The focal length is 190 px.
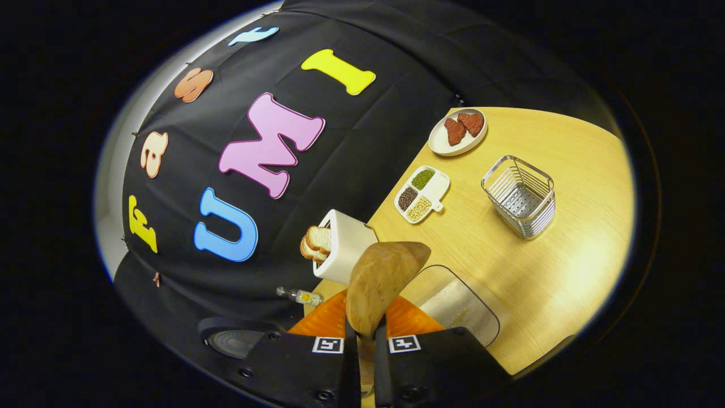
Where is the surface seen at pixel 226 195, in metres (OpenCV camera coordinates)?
(-0.581, -0.064, 0.606)

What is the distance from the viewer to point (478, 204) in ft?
1.09

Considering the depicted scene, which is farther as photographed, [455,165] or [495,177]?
[455,165]

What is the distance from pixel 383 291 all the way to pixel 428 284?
0.31m

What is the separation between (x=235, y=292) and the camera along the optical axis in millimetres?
689

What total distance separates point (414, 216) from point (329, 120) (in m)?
0.52

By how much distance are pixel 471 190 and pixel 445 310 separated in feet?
0.98

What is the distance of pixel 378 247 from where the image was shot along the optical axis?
0.331ft

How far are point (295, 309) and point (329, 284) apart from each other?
0.44 metres

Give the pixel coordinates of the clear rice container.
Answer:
(459, 309)

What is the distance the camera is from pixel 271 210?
686 mm

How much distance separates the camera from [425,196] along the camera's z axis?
1.555 feet

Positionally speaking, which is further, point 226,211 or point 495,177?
point 226,211

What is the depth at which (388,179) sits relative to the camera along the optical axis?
2.521ft

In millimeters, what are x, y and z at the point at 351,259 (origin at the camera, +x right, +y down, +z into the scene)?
(-30, 143, 438)

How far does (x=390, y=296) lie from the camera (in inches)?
3.39

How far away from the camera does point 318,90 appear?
56.4 centimetres
